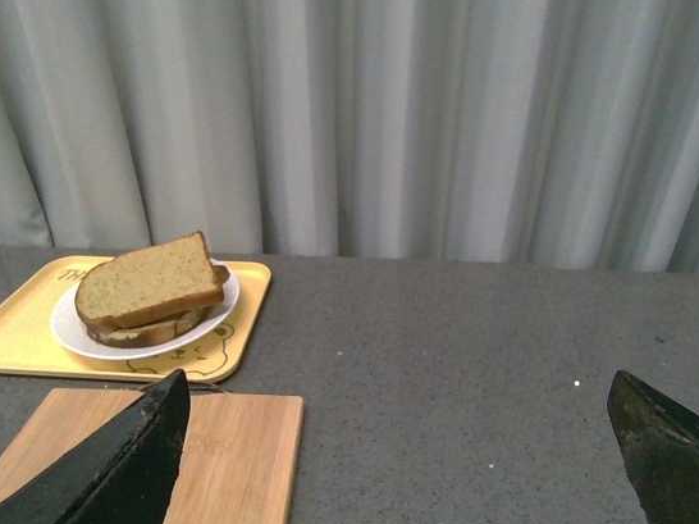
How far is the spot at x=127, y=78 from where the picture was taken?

63.8 cm

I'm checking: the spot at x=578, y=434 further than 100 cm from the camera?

no

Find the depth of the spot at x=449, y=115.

66.8 cm

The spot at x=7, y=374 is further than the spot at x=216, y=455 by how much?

10.8 cm

